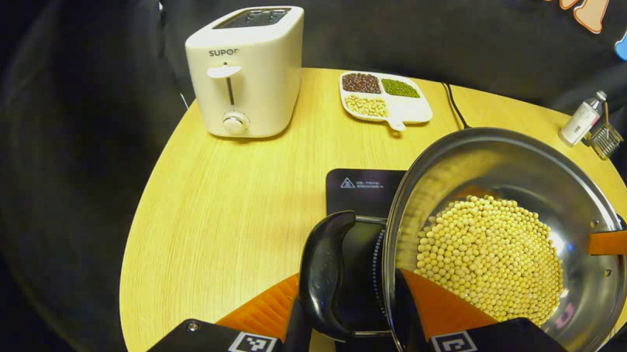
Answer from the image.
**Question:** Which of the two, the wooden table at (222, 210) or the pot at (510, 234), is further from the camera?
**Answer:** wooden table

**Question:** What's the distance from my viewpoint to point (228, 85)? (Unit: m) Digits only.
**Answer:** 0.238

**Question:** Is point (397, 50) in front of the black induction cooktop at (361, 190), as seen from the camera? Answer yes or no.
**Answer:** No.

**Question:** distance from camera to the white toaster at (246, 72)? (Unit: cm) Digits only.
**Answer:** 22.9

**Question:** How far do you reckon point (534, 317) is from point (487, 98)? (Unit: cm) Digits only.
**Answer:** 52.0

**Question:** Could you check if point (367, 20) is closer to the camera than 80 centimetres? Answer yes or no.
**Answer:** Yes.

